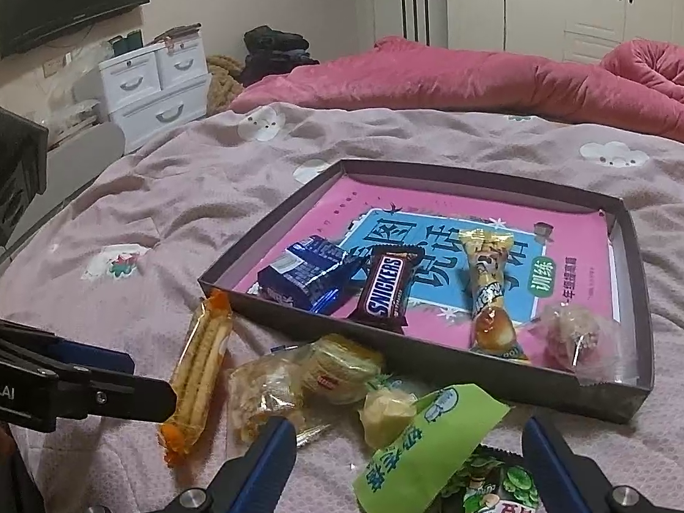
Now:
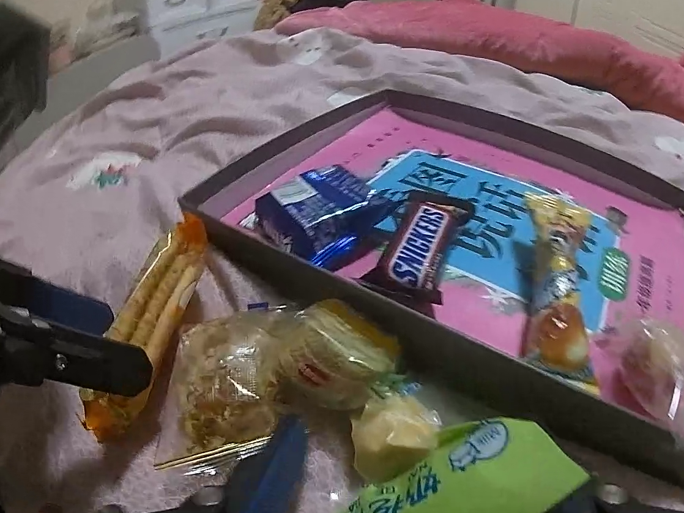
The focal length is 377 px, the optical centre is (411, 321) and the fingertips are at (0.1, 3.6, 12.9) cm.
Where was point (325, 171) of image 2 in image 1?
[306, 242]
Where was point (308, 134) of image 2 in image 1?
[285, 212]
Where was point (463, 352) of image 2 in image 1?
[424, 352]
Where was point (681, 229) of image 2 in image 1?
[601, 227]
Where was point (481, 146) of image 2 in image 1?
[426, 195]
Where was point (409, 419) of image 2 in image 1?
[395, 400]
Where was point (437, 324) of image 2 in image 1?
[405, 337]
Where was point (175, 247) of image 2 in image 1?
[208, 314]
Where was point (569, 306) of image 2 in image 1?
[495, 307]
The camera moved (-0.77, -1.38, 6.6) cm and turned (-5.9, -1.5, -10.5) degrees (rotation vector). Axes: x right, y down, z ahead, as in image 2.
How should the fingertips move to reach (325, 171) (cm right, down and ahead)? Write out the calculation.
Match in image 1: (306, 242)
Lens distortion: too large to triangulate
Depth by eye ≈ 20.6 cm
Right of the camera ≈ -5.1 cm
Down from the camera ≈ -8.9 cm
From the fingertips = (right, down, depth) - fingertips = (-5.1, -8.9, 20.6) - (0.1, 3.6, 12.9) = (-5.2, -12.5, 7.7) cm
If I closed now, would that point be between the fingertips? no
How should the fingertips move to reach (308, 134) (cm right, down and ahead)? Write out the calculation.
Match in image 1: (285, 212)
Lens distortion: too large to triangulate
Depth by eye ≈ 24.8 cm
Right of the camera ≈ -7.7 cm
Down from the camera ≈ -14.0 cm
From the fingertips = (right, down, depth) - fingertips = (-7.7, -14.0, 24.8) - (0.1, 3.6, 12.9) = (-7.8, -17.6, 11.9) cm
If I closed now, would that point be between the fingertips? no
